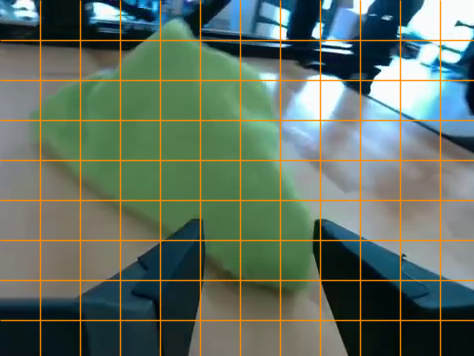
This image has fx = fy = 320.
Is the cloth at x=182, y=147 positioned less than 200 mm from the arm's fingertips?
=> yes
